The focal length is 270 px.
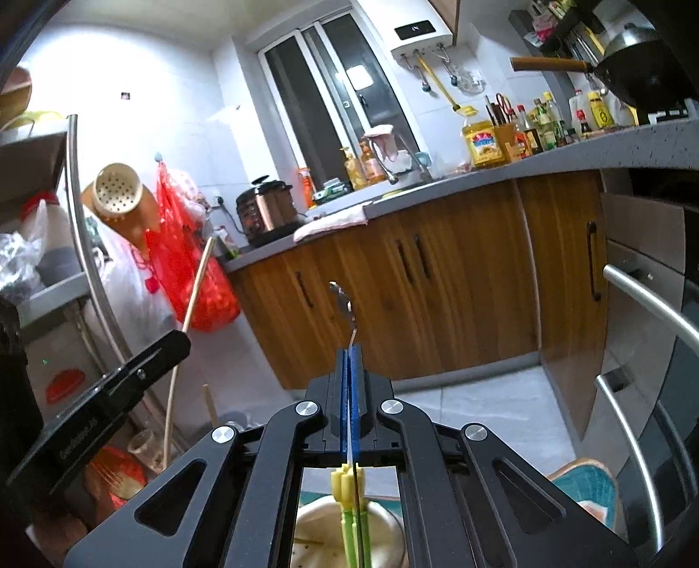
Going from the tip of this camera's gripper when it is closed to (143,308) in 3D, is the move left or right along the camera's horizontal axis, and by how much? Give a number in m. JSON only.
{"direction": "left", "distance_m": 0.568}

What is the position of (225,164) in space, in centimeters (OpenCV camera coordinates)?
(-68.8, -68.9, 126.0)

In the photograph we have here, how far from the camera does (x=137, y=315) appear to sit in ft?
1.804

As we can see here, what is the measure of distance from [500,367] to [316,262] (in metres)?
0.844

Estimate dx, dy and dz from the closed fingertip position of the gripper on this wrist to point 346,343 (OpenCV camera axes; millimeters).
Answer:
(-17, 187, 949)

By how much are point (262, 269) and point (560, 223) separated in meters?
1.039

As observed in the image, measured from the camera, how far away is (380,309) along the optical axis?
3.220 feet

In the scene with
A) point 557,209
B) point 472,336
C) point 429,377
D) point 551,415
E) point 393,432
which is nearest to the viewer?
point 393,432

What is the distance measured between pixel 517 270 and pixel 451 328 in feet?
1.055

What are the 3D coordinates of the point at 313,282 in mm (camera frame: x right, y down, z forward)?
(-140, -25, 1022)

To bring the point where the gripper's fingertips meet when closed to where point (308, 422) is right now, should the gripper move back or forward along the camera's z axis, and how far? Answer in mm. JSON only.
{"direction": "back", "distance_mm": 56}

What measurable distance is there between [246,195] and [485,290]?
106.5cm

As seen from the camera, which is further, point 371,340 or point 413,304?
point 371,340

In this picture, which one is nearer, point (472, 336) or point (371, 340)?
point (472, 336)

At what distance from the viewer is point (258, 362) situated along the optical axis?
3.941 feet

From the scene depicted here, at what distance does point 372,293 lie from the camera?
3.181 feet

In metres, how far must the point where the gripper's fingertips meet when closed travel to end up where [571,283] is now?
0.621

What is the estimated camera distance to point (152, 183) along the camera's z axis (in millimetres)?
820

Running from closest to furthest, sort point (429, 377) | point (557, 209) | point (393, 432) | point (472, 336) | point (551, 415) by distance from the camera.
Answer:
point (393, 432), point (557, 209), point (551, 415), point (472, 336), point (429, 377)

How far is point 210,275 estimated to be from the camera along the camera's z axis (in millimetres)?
891

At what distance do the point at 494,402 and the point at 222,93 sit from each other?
2222 mm

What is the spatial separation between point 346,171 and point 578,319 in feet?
4.647

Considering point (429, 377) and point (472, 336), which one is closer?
point (472, 336)

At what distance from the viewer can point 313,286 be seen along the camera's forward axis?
3.376 ft

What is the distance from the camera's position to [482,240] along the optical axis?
2.610 feet

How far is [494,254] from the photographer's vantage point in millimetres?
797

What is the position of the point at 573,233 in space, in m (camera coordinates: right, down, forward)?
(0.464, -0.113, 0.407)
